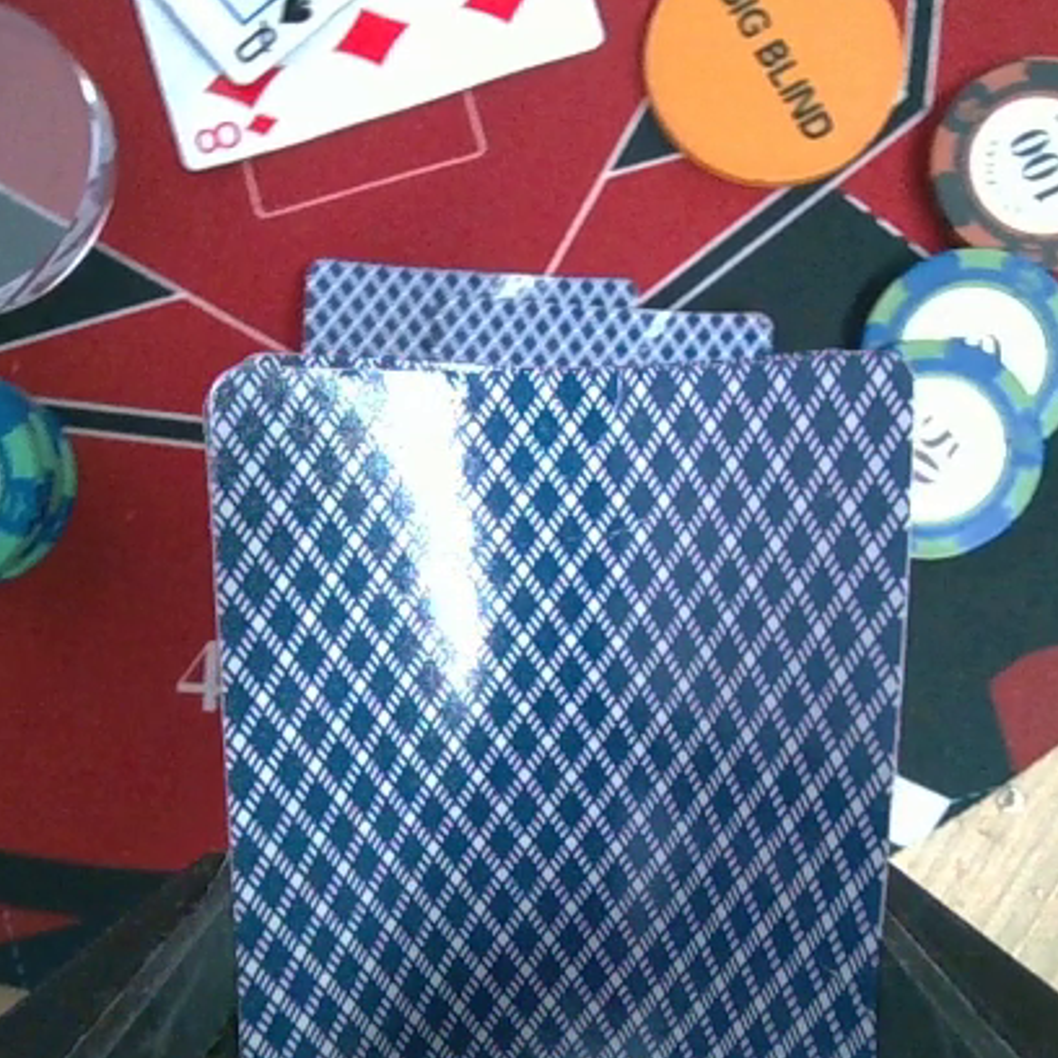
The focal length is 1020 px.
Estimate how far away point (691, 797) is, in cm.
7.3
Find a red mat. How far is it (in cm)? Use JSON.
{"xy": [561, 200], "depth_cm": 19.4}
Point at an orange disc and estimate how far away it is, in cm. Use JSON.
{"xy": [774, 58], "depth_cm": 19.1}
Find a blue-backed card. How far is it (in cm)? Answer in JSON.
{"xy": [561, 745], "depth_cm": 7.2}
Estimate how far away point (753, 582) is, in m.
0.07
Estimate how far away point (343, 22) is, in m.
0.20
